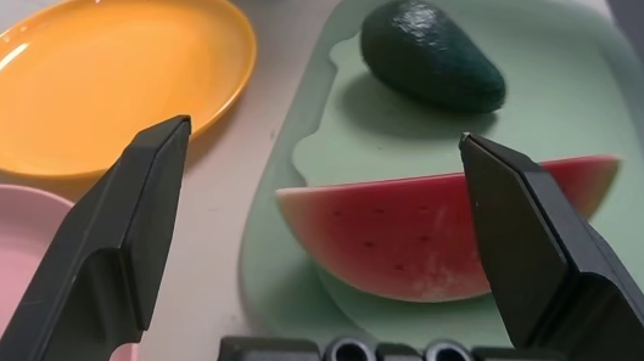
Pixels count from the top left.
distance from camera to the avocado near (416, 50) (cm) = 24.1
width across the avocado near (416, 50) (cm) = 4.4
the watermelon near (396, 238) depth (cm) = 16.6
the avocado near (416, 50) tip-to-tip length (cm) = 7.7
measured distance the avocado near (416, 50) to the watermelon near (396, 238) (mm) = 110
